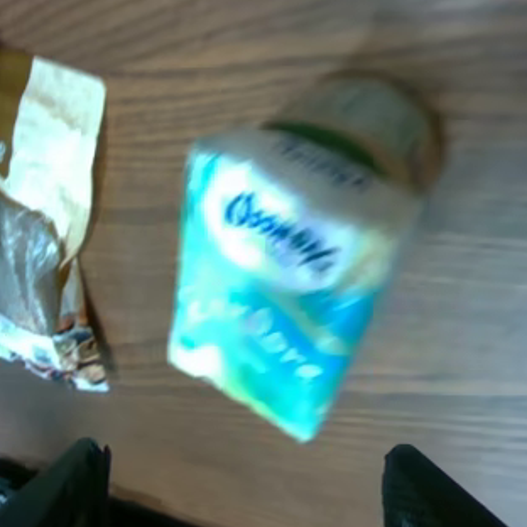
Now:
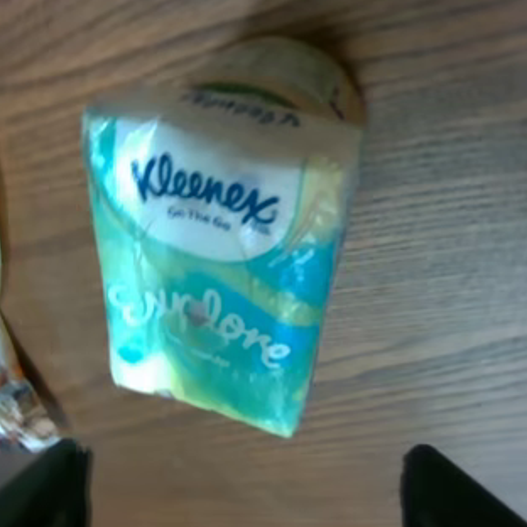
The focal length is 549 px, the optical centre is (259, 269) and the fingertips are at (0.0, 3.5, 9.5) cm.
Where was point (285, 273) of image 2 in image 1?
[329, 312]
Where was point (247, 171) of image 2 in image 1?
[315, 223]
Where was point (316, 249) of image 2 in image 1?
[359, 298]
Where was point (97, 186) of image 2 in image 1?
[188, 206]
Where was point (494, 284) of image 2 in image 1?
out of view
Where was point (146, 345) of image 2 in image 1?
[201, 338]
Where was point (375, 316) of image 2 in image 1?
[414, 346]
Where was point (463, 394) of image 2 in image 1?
[483, 437]
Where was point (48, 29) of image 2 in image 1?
[173, 30]
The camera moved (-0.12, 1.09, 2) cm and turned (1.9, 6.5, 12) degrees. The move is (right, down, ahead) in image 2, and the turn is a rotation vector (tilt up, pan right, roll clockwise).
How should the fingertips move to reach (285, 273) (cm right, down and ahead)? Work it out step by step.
Same point in image 1: (329, 312)
Lens distortion: small
Corrected for the turn = (329, 312) rotated by (-1.9, -6.5, -12) degrees = (276, 321)
Parallax in y = 321 - 273 = 48 px
Pixels from centre = 321 - 269 = 52 px
Depth = (focal length * move down - pixels from centre * move ahead) / parallax = (549 * 1.09 - 52 * 2) / 48 = (598.41 - 104) / 48 = 494.41 / 48 = 10.3 cm
Right of the camera = (x - centre x) * depth / focal length = (285 - 259) * 10.3 / 549 = 0.5 cm
Down from the camera = (y - centre y) * depth / focal length = (273 - 269) * 10.3 / 549 = 0.1 cm
Offset = (right, down, depth) - fingertips = (0.5, 0.1, 10.3) - (0.0, 3.5, 9.5) = (0.5, -3.4, 0.8) cm
Between the fingers? no
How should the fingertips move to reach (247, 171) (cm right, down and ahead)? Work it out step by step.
Same point in image 1: (315, 223)
Lens distortion: small
Corrected for the turn = (315, 223) rotated by (-1.9, -6.5, -12) degrees = (244, 237)
Parallax in y = 237 - 171 = 66 px
Pixels from centre = 237 - 269 = -32 px
Depth = (focal length * move down - pixels from centre * move ahead) / parallax = (549 * 1.09 - (-32) * 2) / 66 = (598.41 - (-64)) / 66 = 662.41 / 66 = 10.0 cm
Right of the camera = (x - centre x) * depth / focal length = (247 - 259) * 10.0 / 549 = -0.2 cm
Down from the camera = (y - centre y) * depth / focal length = (171 - 269) * 10.0 / 549 = -1.8 cm
Offset = (right, down, depth) - fingertips = (-0.2, -1.8, 10.0) - (0.0, 3.5, 9.5) = (-0.2, -5.3, 0.5) cm
Between the fingers? no
